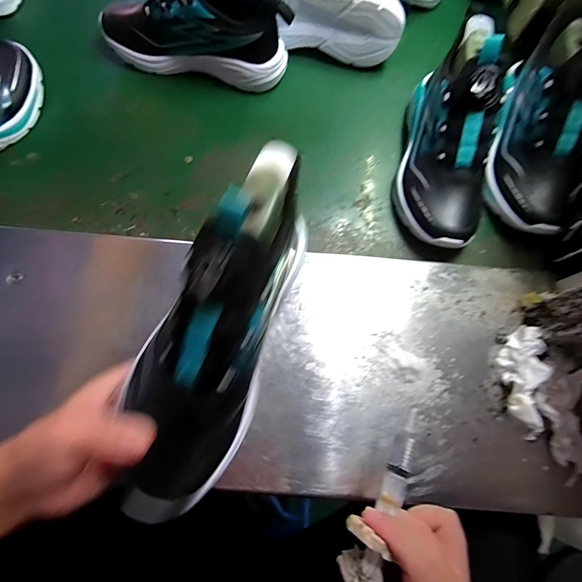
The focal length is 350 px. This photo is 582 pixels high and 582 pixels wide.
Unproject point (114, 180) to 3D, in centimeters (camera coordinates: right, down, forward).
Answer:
(-22.2, -14.0, 43.4)

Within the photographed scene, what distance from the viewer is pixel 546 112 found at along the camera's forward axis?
0.40 metres

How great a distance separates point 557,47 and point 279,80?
338 mm

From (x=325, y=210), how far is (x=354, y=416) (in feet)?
0.79

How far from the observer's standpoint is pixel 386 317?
374mm

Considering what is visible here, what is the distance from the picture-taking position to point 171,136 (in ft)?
1.50

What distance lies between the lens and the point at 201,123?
47.0cm

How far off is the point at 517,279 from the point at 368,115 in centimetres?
29.8

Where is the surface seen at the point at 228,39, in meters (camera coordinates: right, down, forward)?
(-0.078, -0.314, 0.427)

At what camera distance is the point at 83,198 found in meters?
0.42

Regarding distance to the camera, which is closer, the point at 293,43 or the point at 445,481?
the point at 445,481

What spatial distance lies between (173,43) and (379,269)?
386 mm

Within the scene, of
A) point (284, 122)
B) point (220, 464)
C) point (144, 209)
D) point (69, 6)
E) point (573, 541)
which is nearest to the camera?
point (220, 464)

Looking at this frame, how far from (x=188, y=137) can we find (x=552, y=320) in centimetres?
46.6

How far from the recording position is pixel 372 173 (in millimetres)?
463

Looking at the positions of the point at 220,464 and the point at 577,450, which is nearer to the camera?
the point at 220,464

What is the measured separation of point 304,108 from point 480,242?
304 mm

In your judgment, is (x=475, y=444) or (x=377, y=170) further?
(x=377, y=170)

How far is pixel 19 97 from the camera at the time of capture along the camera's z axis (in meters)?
0.42

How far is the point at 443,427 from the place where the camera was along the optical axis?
13.56 inches

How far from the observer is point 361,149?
482 millimetres

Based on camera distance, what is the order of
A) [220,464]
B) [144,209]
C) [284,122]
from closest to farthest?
[220,464] < [144,209] < [284,122]

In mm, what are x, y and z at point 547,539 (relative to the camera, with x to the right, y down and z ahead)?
(519, 502, 744)
